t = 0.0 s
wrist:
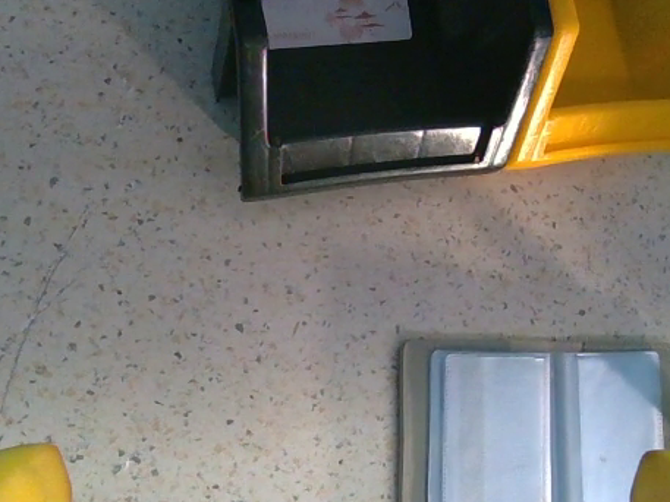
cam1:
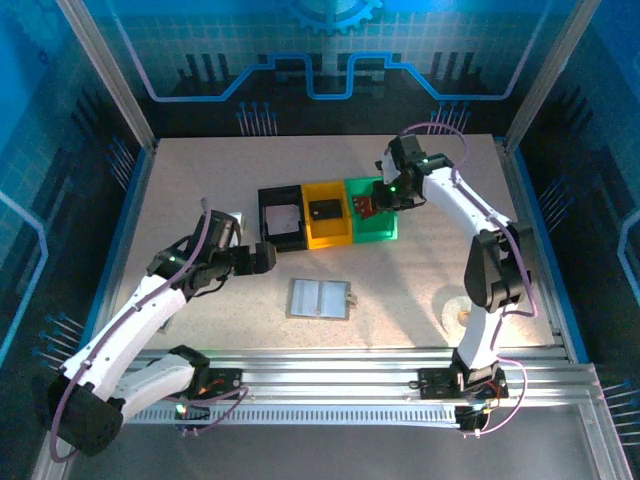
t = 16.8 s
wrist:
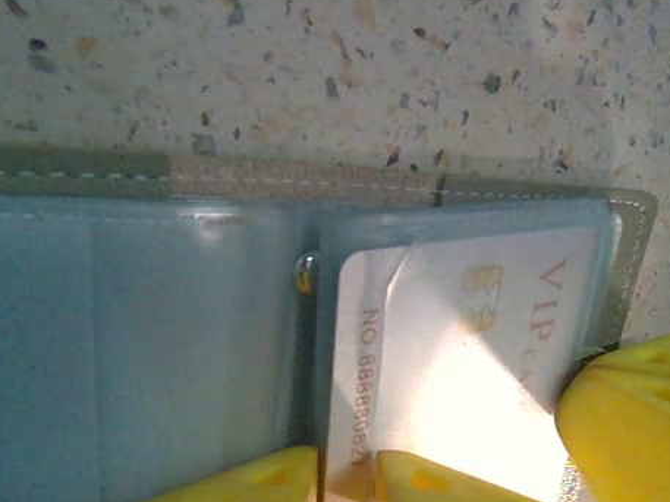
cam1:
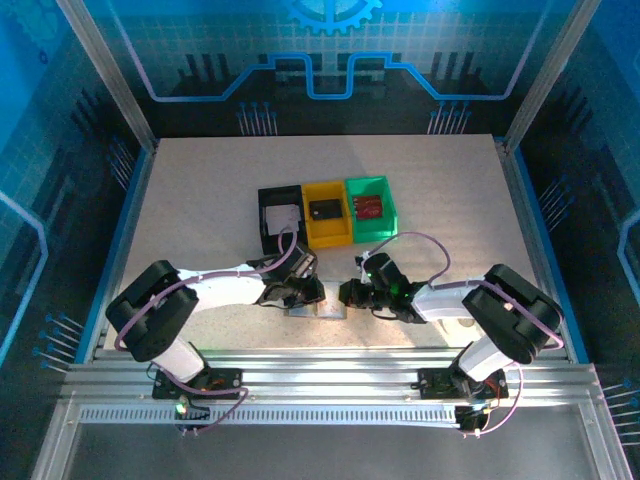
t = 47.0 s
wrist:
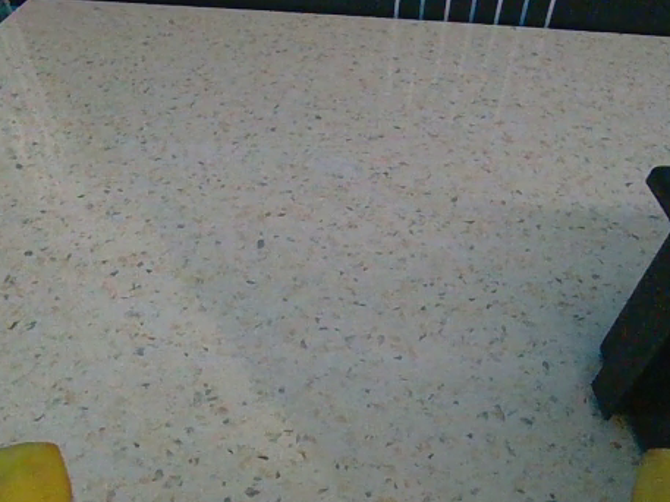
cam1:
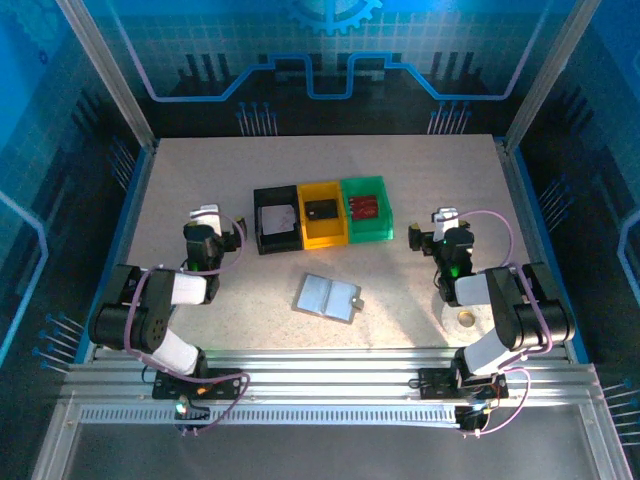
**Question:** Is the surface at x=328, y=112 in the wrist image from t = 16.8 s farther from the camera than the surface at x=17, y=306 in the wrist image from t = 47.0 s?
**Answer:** no

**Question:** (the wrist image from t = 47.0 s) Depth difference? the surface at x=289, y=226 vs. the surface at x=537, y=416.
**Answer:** 2.7 inches

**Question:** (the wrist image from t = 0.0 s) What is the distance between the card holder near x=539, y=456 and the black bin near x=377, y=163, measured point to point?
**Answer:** 6.2 inches

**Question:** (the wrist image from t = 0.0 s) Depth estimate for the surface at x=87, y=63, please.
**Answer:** 9.6 inches

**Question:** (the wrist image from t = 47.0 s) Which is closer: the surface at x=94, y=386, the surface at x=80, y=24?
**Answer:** the surface at x=94, y=386

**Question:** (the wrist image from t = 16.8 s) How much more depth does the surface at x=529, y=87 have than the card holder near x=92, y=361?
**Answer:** 1.1 inches

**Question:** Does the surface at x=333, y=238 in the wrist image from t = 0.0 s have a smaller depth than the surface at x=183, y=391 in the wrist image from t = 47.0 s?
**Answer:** no

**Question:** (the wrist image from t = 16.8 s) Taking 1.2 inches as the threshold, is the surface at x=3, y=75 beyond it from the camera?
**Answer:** yes

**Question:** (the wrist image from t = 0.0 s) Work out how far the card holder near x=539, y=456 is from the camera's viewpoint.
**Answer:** 10.5 inches

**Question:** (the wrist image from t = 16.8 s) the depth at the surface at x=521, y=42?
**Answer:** 3.9 inches

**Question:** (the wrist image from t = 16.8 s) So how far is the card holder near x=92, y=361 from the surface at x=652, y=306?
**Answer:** 5.0 inches

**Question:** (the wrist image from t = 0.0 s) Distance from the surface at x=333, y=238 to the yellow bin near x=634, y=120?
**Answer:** 6.0 inches

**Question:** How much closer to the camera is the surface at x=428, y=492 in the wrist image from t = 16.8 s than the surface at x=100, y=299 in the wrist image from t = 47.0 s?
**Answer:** 6.1 inches

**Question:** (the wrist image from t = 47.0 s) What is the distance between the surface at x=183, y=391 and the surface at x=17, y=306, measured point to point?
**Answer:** 3.3 inches

